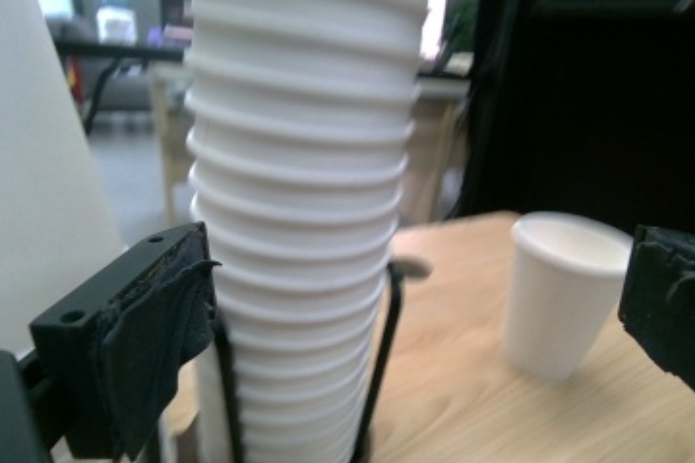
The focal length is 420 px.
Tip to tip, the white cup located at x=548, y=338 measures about 12.9 cm.
